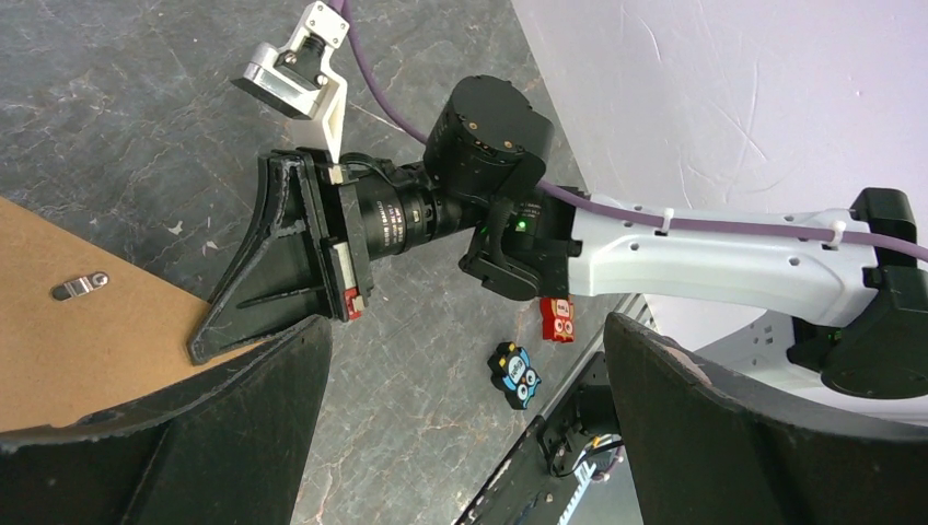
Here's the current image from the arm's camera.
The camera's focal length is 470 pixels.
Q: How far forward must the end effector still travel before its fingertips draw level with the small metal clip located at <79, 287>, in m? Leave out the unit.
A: 0.056
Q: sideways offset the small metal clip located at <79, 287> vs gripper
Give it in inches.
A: 7.4 to the left
